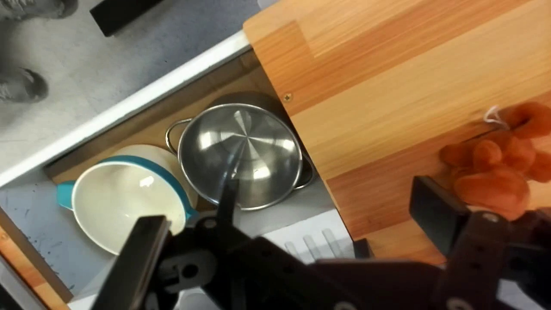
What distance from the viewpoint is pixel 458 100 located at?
22.1 cm

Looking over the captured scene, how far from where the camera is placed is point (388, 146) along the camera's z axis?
24.0 centimetres

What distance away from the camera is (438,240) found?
131 millimetres

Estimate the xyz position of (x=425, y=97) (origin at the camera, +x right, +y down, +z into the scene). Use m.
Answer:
(0.107, -0.041, 0.224)

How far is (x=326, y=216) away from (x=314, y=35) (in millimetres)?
147

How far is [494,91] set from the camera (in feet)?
0.706

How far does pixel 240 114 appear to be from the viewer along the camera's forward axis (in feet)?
1.014

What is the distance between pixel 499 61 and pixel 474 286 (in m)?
0.192

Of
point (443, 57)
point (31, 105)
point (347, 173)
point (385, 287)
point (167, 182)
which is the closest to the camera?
point (385, 287)

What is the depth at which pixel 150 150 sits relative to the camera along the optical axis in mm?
352

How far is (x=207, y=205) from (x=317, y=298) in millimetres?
316

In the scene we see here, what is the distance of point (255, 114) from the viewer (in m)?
0.305

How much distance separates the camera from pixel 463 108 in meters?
0.222

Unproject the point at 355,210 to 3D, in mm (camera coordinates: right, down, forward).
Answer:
(67, 46, 264)

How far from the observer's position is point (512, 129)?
21.1 centimetres

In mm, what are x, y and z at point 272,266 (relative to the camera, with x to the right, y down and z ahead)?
(-1, 30, 85)

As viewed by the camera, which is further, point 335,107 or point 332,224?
point 332,224

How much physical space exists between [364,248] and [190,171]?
186 millimetres

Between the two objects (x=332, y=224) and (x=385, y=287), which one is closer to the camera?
(x=385, y=287)

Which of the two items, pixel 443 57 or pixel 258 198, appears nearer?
pixel 443 57

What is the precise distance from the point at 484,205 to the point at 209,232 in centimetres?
17.7

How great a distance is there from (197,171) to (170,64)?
611 millimetres

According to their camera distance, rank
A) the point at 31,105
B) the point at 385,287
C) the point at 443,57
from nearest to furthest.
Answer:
the point at 385,287 → the point at 443,57 → the point at 31,105
